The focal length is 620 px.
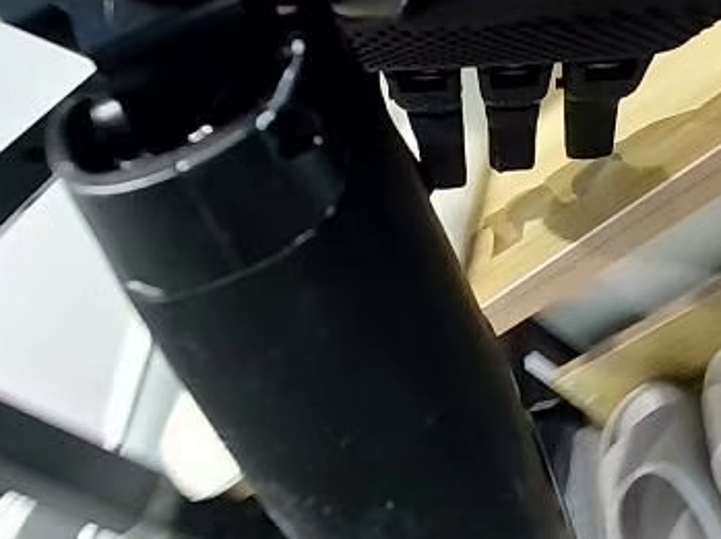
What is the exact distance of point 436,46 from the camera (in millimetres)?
69

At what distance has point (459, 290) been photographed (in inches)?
2.58

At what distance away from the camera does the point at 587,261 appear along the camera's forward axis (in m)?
0.192

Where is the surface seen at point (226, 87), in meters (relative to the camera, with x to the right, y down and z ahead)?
(-0.012, -0.016, 0.055)

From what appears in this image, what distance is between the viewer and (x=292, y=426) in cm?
6.3

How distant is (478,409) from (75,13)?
0.173ft

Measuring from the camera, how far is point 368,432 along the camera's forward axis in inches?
2.47

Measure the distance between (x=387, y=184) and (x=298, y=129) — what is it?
1.1 cm

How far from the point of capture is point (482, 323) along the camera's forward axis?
6.9cm

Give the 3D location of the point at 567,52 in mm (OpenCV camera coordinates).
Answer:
(24, -26, 70)

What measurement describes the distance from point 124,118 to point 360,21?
2.3 cm

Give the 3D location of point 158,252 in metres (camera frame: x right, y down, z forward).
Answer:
(-0.016, -0.002, 0.053)

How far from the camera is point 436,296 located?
2.43 inches

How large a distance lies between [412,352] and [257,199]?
21 mm

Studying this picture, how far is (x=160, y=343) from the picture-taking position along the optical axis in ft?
0.202

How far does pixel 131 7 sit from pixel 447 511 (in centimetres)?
5.8

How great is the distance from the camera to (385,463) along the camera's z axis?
6.5cm

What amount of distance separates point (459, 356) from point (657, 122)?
5.86 inches
